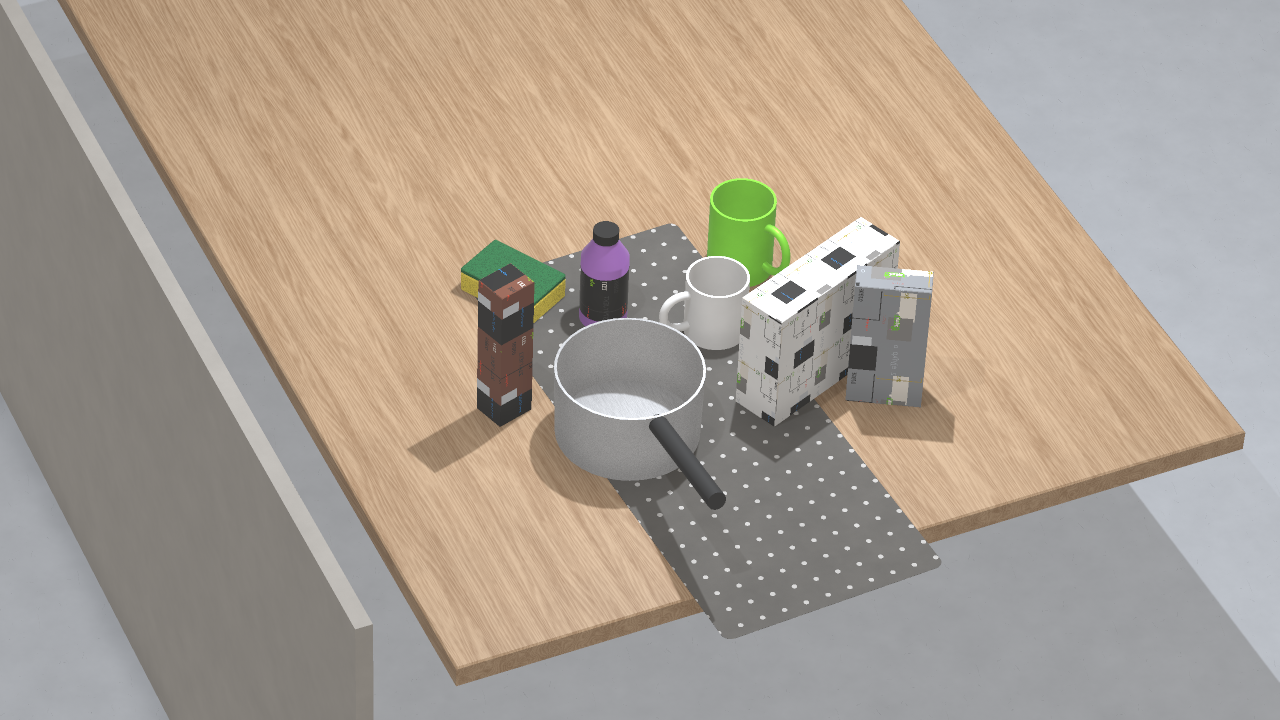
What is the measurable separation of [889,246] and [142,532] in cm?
102.2

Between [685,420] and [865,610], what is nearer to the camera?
[685,420]

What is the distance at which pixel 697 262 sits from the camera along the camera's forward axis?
17.563 feet

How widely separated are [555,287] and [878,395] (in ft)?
1.320

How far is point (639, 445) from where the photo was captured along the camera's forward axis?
16.923 ft

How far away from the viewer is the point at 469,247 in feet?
17.989

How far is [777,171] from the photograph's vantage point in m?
5.606

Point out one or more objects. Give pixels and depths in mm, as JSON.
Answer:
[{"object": "box", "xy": [805, 322], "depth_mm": 5202}, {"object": "bottle", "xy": [604, 276], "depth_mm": 5322}]

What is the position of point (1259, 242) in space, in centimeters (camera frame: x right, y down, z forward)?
(87.0, -16.5, 652.6)

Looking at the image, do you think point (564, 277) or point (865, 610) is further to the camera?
point (865, 610)

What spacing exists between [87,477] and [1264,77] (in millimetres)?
1953

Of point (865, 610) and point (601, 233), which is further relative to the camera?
point (865, 610)

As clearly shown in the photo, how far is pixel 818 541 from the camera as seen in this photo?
5.133 m

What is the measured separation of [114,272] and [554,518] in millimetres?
652

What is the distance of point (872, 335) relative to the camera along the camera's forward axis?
17.175ft

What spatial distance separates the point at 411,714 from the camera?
19.019ft

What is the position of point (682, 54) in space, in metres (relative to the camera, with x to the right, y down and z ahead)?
(0.053, -0.379, 5.768)

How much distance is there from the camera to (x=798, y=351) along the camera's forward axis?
205.62 inches
